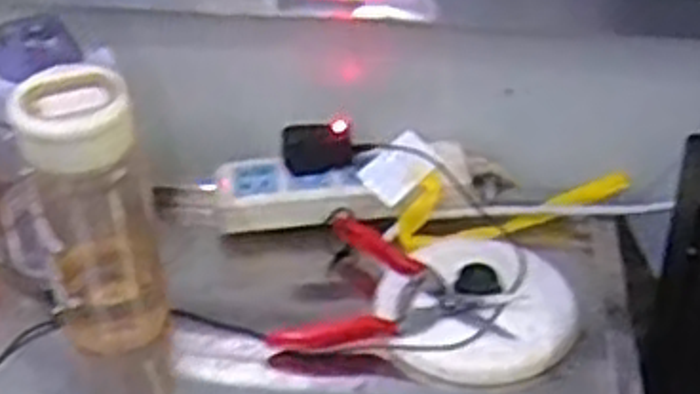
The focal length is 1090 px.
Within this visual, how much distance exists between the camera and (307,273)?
0.890 metres

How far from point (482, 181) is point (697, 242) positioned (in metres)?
0.196

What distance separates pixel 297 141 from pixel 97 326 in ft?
0.729

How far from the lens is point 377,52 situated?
0.872 meters

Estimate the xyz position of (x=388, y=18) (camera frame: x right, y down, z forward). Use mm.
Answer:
(30, -137, 831)

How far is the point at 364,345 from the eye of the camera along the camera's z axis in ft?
2.523

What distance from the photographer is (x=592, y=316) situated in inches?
32.50

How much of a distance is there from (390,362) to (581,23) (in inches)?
11.96

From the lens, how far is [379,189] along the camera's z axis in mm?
862

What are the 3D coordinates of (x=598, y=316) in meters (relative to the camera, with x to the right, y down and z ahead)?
(0.190, 0.092, 0.824)

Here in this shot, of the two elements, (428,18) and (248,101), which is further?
(248,101)

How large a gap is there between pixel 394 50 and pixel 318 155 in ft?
0.338

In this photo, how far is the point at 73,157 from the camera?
67.7 centimetres

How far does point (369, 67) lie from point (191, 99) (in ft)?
0.538

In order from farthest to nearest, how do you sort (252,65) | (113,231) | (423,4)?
(252,65), (423,4), (113,231)

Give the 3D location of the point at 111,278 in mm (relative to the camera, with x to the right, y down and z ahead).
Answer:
(-164, 56, 754)

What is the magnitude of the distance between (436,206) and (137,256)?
0.790 ft

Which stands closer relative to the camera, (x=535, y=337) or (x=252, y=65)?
(x=535, y=337)

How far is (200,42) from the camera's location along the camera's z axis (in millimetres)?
900

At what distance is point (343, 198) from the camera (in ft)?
2.828

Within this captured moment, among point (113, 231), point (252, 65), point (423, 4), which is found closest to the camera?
point (113, 231)

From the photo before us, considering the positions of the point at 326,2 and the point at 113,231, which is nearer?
the point at 113,231

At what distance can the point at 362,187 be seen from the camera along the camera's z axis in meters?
0.862
